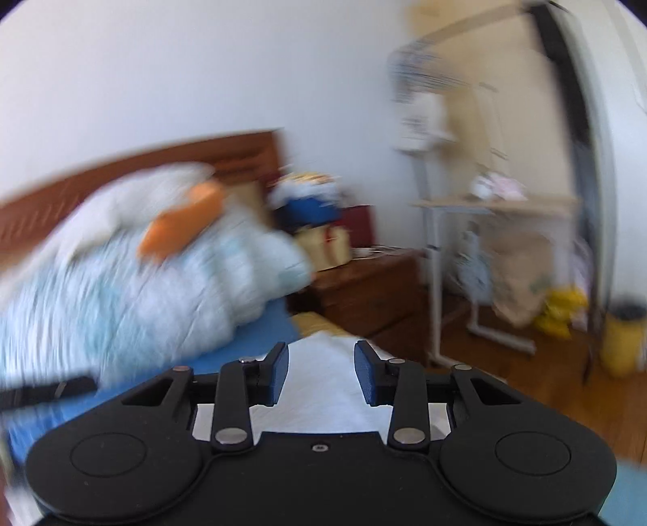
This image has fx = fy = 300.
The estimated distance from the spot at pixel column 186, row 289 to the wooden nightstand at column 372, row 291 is 0.69 metres.
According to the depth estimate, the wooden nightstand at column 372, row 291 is 1.00 metres from the camera.
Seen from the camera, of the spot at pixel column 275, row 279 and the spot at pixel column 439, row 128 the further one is the spot at pixel column 439, row 128.
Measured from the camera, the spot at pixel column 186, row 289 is 0.41 metres away.
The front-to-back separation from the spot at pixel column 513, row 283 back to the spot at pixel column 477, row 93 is 0.21 metres.
